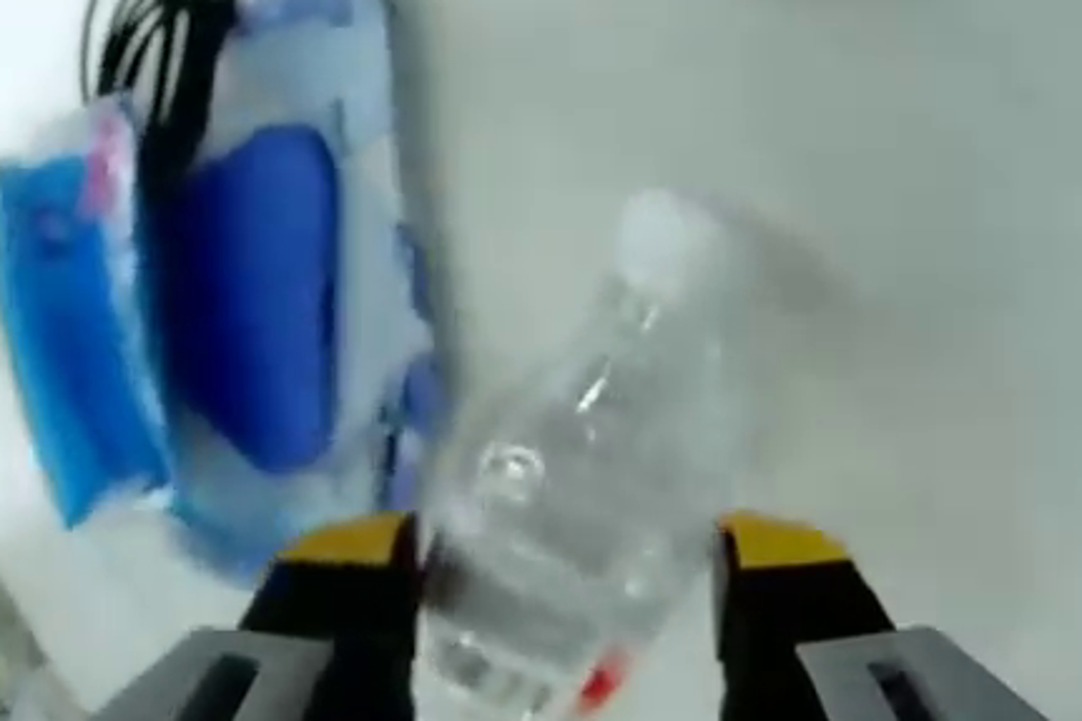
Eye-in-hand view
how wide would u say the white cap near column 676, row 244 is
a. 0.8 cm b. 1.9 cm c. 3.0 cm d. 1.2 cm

c.

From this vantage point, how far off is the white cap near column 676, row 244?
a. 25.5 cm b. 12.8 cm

b.

